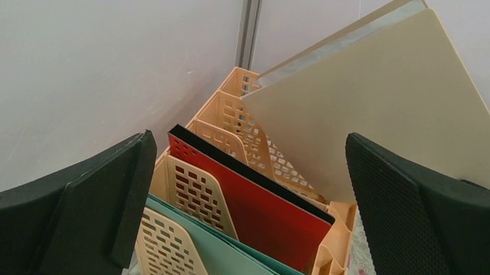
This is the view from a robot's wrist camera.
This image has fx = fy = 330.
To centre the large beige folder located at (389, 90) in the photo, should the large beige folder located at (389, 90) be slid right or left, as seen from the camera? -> Left.
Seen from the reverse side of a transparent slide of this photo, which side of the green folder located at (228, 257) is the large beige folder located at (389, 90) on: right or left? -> Left.
